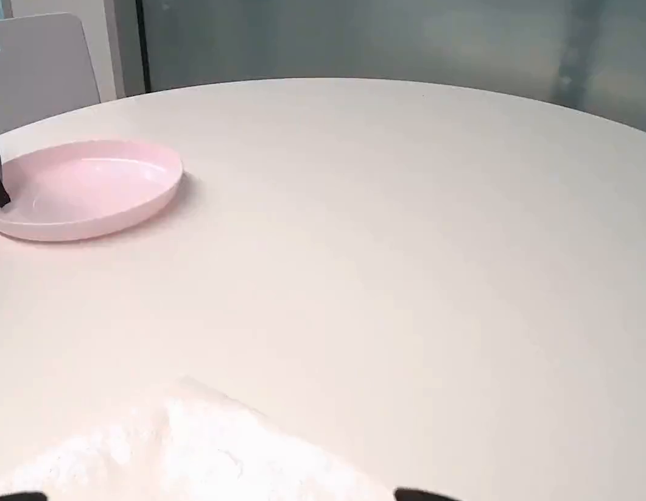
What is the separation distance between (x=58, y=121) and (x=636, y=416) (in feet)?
2.228

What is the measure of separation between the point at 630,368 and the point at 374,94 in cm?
54.0

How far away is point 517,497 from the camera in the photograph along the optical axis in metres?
0.261

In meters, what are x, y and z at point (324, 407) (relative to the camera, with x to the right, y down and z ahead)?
(0.003, 0.079, 0.304)

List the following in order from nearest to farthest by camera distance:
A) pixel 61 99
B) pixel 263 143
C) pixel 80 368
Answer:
pixel 80 368
pixel 263 143
pixel 61 99

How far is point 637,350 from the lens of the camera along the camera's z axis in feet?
1.188

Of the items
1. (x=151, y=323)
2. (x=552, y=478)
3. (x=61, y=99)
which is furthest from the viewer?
(x=61, y=99)

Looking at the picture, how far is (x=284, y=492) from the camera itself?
0.832ft

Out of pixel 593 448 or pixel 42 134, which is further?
pixel 42 134

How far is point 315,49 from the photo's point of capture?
1.130 m

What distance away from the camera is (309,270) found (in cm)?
42.2

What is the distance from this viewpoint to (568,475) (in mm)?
275

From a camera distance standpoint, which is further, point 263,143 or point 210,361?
point 263,143

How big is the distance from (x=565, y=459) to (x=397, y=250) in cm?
20.5

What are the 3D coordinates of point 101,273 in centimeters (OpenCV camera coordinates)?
(-15.6, 1.2, 40.8)

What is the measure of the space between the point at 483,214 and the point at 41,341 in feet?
1.169

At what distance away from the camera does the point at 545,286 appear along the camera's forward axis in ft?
1.370

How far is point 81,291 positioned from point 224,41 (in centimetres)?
97.6

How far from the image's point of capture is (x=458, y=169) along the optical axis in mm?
593

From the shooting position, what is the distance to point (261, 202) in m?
0.515

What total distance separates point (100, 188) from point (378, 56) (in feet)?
2.181

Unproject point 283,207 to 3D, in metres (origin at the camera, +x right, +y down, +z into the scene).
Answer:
(-0.031, -0.039, 0.508)

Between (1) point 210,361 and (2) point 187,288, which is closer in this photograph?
(1) point 210,361
